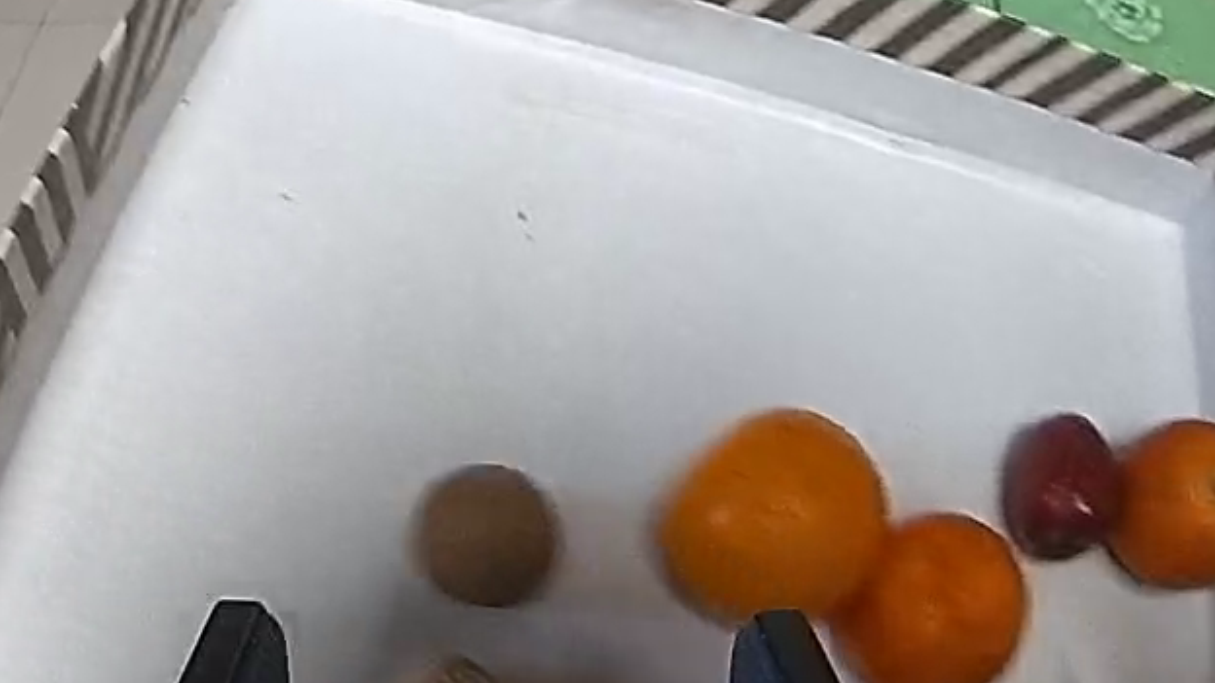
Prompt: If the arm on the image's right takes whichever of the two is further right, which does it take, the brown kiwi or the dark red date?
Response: the dark red date

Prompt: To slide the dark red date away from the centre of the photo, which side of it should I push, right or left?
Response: left

